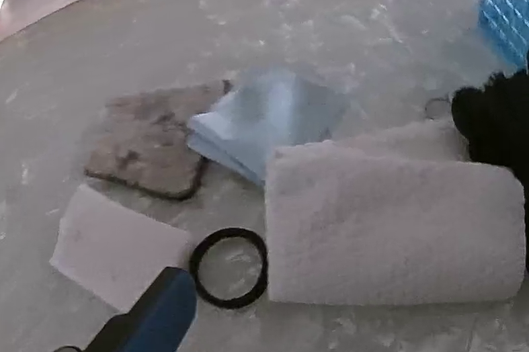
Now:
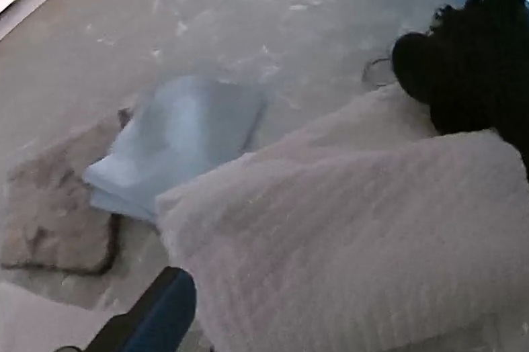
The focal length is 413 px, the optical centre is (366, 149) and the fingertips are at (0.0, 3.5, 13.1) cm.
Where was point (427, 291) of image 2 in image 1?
[435, 264]
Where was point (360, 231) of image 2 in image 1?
[400, 212]
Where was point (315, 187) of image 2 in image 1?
[377, 173]
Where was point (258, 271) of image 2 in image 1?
[325, 218]
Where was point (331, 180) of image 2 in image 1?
[388, 172]
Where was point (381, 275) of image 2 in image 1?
[406, 247]
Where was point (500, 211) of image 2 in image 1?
[499, 225]
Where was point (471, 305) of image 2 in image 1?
[463, 285]
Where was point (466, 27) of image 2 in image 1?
[510, 92]
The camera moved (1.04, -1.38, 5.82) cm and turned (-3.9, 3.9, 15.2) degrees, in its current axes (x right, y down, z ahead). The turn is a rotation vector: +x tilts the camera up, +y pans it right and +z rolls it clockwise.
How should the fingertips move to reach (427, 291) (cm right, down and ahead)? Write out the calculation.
Same point in image 1: (435, 264)
Lens distortion: small
Corrected for the turn = (435, 264) rotated by (3.9, -3.9, -15.2) degrees = (429, 216)
Shift in y = 216 - 291 = -75 px
Pixels from centre = 216 - 149 = 67 px
Depth = (focal length · move down - pixels from centre · move ahead) / shift = (413 · (-1.38) - 67 · 5.82) / (-75) = (-569.94 - 389.94) / (-75) = -959.88 / (-75) = 12.8 cm
Right of the camera ≈ 2.0 cm
Down from the camera ≈ 4.6 cm
Offset = (right, down, depth) - fingertips = (2.0, 4.6, 12.8) - (0.0, 3.5, 13.1) = (2.0, 1.1, -0.3) cm
Between the fingers? maybe
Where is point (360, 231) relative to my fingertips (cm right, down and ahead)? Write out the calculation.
Same point in image 1: (400, 212)
Lens distortion: small
Corrected for the turn = (400, 212) rotated by (3.9, -3.9, -15.2) degrees = (383, 176)
Shift in y = 176 - 231 = -55 px
Pixels from centre = 176 - 149 = 27 px
Depth = (focal length · move down - pixels from centre · move ahead) / shift = (413 · (-1.38) - 27 · 5.82) / (-55) = (-569.94 - 157.14) / (-55) = -727.08 / (-55) = 13.2 cm
Right of the camera = (x - centre x) · depth / focal length = (360 - 366) · 13.2 / 413 = -0.2 cm
Down from the camera = (y - centre y) · depth / focal length = (231 - 149) · 13.2 / 413 = 2.6 cm
Offset = (right, down, depth) - fingertips = (-0.2, 2.6, 13.2) - (0.0, 3.5, 13.1) = (-0.2, -0.9, 0.1) cm
Between the fingers? yes
